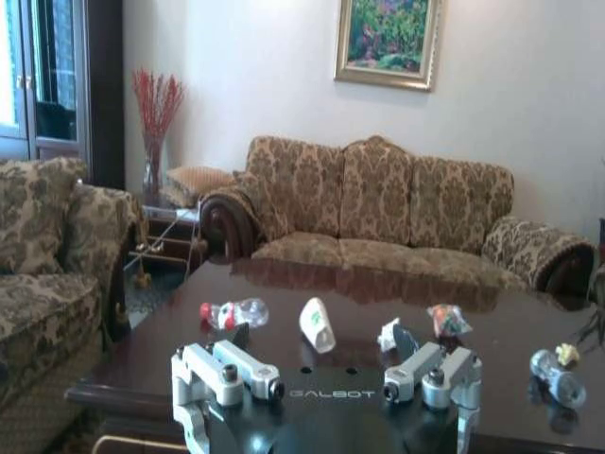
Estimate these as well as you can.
### Give the depth of point (522,192) relative to the camera. Give it in m.
Approx. 2.62 m.

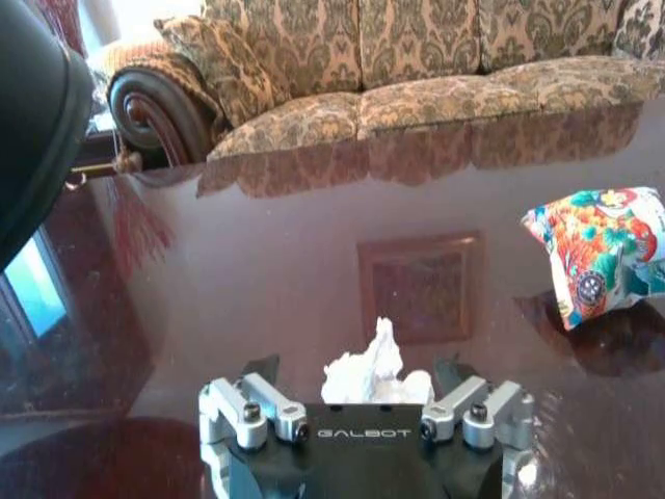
### Give the depth of point (430,68) relative to the camera. Give it in m.
Approx. 1.54 m.

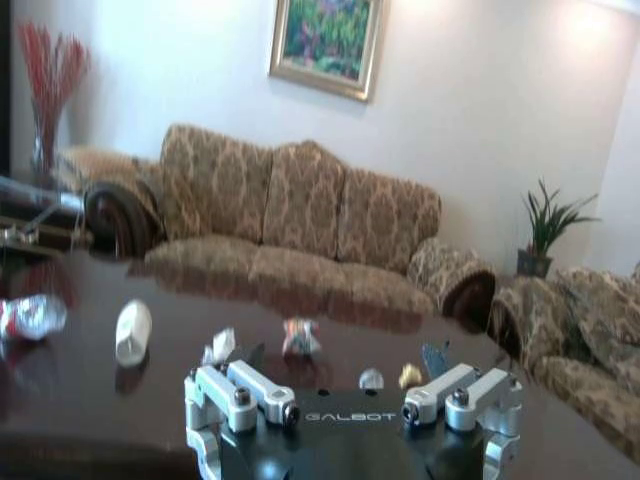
### Give the depth of point (556,84) relative to the camera. Give it in m.
Approx. 2.78 m.

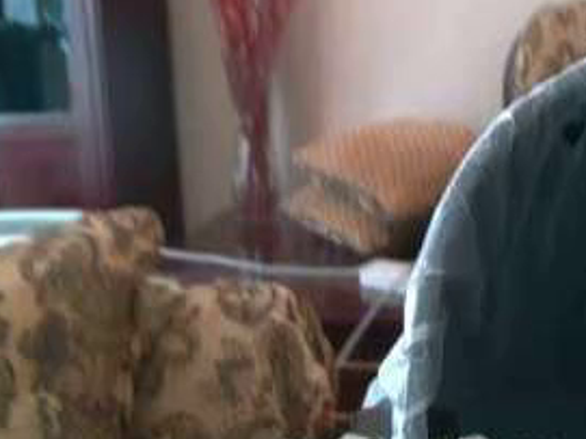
### Give the depth of point (377,230) relative to the camera. Give it in m.
Approx. 1.70 m.

